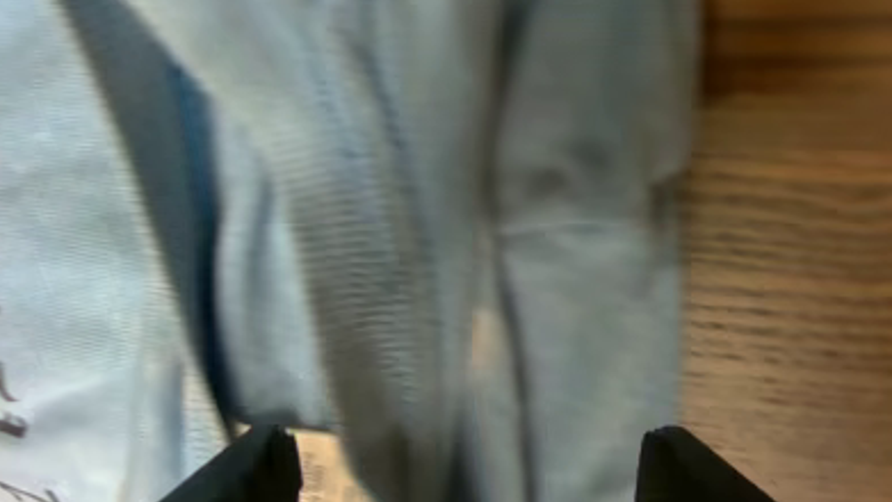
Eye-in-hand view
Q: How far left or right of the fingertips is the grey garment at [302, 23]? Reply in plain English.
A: 22 millimeters to the left to line up with the grey garment.
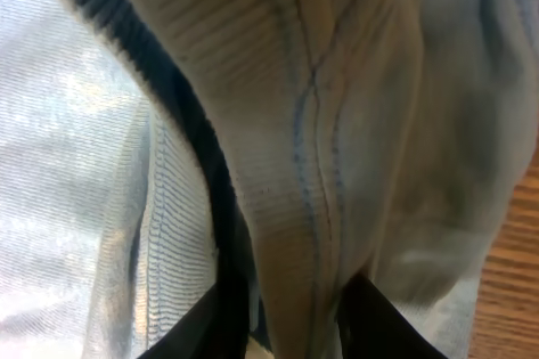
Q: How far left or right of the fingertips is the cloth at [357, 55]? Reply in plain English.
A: 14 millimeters to the right to line up with the cloth at [357, 55].
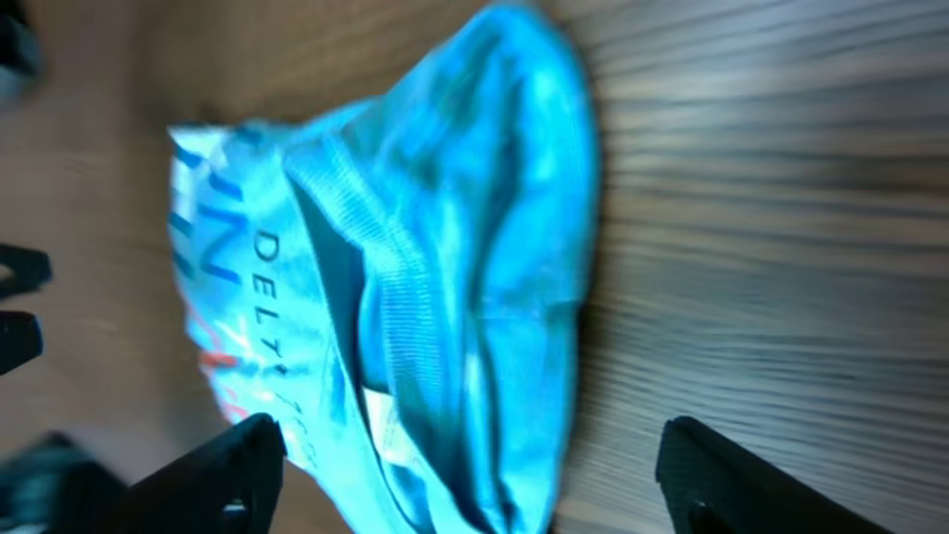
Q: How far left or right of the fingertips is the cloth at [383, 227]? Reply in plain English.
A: 26 millimeters to the left to line up with the cloth at [383, 227].
